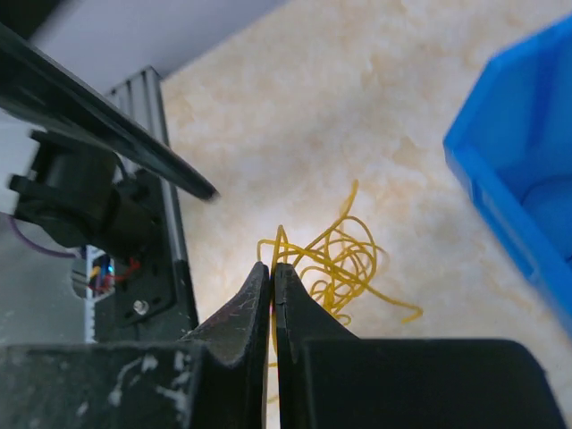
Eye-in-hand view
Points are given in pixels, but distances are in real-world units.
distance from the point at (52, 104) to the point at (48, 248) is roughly 19 inches
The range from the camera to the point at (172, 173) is 4 inches.
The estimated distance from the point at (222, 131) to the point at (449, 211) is 11 inches.
